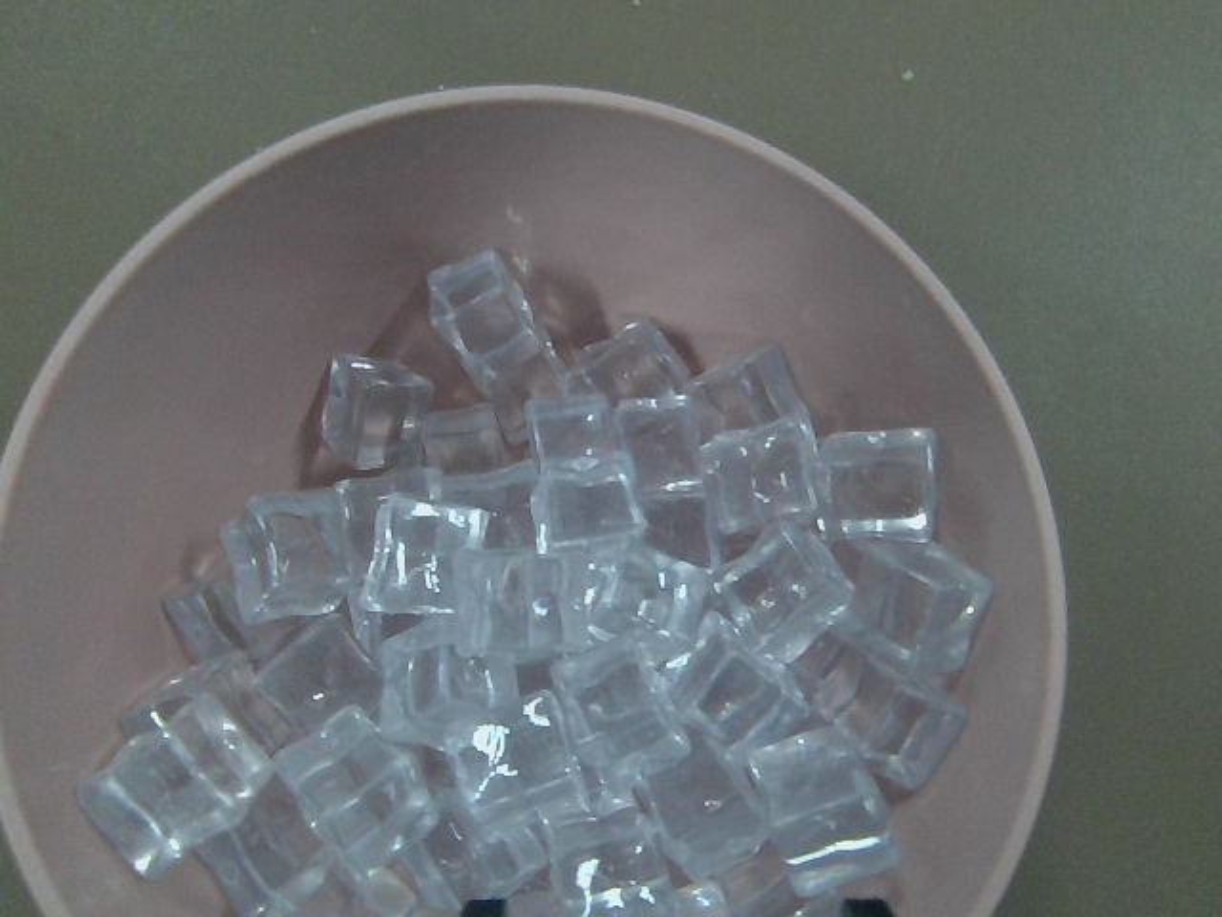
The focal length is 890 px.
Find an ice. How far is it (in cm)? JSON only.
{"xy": [375, 402], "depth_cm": 21.2}
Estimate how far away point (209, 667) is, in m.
0.185
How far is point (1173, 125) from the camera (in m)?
0.301
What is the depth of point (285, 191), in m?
0.174
